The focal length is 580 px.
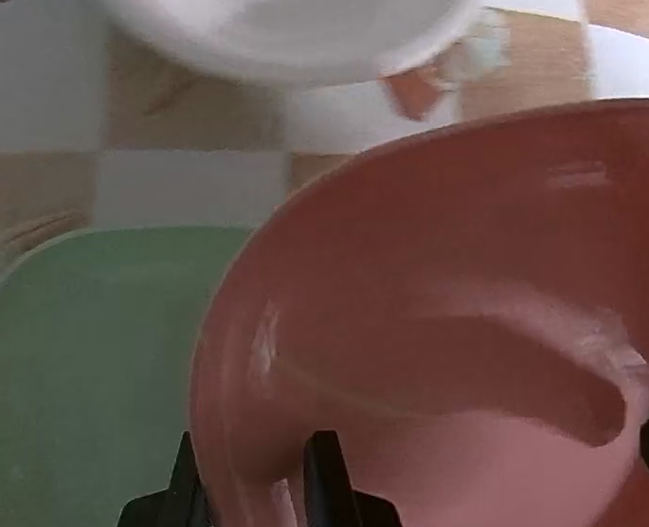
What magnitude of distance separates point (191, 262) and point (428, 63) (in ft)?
0.40

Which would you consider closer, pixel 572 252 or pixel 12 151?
pixel 572 252

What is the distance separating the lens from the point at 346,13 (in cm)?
22.0

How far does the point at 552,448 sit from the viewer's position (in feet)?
0.52

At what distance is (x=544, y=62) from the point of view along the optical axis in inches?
9.02

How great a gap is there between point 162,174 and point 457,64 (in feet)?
0.41

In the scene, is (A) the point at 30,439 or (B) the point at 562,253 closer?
(B) the point at 562,253

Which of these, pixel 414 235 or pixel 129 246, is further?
pixel 129 246

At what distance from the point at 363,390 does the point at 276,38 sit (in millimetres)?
141

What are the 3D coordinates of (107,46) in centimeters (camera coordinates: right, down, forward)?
(-8.3, -8.6, 20.8)

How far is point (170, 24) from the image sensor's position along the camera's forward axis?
20.3 centimetres

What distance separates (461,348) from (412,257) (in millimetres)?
28

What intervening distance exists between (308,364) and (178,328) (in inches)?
2.95

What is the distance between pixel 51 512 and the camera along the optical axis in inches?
7.46

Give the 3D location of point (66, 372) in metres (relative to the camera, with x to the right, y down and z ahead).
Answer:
(-0.092, 0.038, 0.193)

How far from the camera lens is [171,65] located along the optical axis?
211mm

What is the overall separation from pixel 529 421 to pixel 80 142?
182mm

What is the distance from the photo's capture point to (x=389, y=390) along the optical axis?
145mm

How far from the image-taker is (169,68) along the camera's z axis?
0.691 ft

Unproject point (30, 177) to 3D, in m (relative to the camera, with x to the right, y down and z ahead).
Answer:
(-0.110, -0.034, 0.202)

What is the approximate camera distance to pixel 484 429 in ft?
0.50
